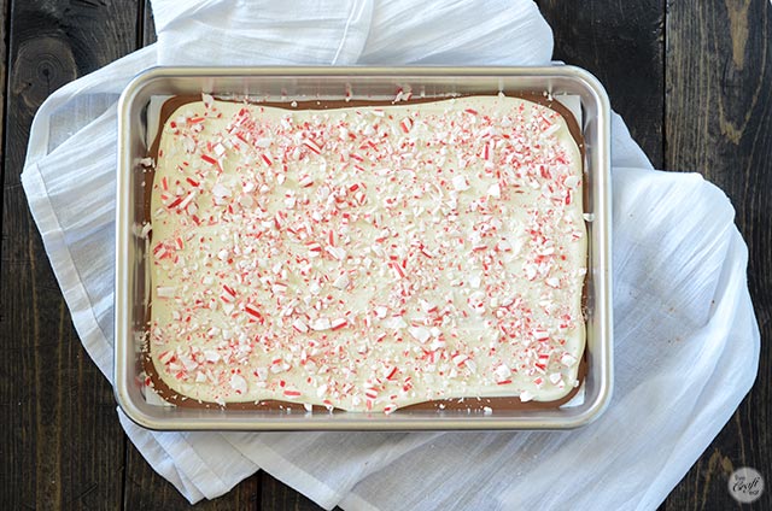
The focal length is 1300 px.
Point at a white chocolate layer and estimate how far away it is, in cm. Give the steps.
Position in the image: (367, 254)
Opposite edges: (153, 254), (584, 251)
Span in the image = sqrt((584 - 153)**2 + (254 - 251)**2) = 431 px
Actual span ~ 29.0 cm
Depth = focal length * actual span / span in the image = 1300 * 29.0 / 431 = 87.5 cm
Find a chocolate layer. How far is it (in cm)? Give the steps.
Position in the image: (284, 404)
Opposite edges: (146, 219), (584, 353)
Span in the image = sqrt((584 - 146)**2 + (353 - 219)**2) = 458 px
Actual span ~ 30.6 cm
Depth = focal length * actual span / span in the image = 1300 * 30.6 / 458 = 86.9 cm
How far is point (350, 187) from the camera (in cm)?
88.0
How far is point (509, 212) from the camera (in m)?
0.88
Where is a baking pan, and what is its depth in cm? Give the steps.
Position in the image: (364, 90)
Opposite edges: (118, 239), (607, 224)
Span in the image = sqrt((607 - 118)**2 + (239 - 224)**2) = 489 px
Actual span ~ 32.6 cm
Depth = focal length * actual span / span in the image = 1300 * 32.6 / 489 = 86.7 cm
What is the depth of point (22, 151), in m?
0.93
